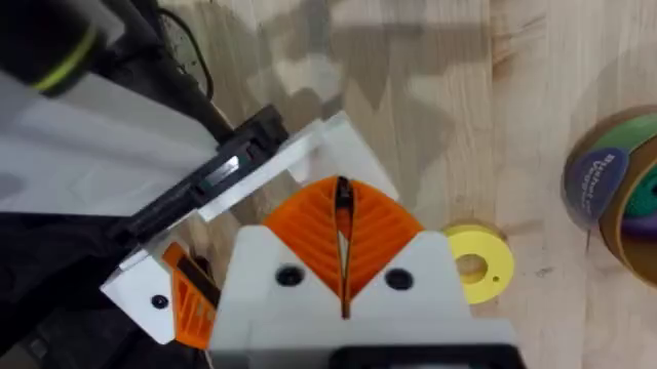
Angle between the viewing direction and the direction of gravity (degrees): 20
